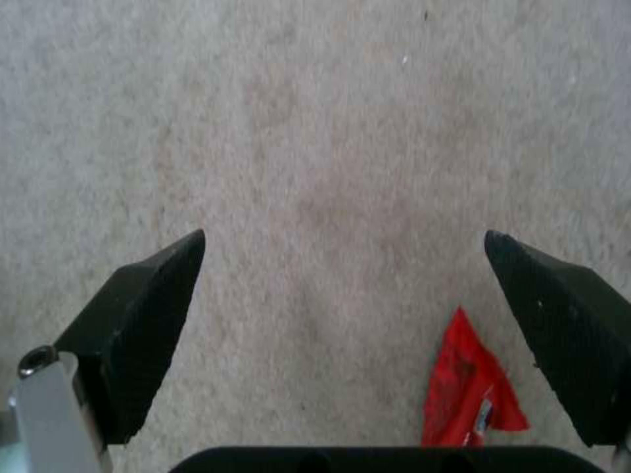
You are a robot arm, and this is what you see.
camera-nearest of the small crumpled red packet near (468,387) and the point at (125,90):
the small crumpled red packet near (468,387)
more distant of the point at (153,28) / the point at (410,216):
the point at (153,28)
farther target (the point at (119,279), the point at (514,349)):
the point at (514,349)
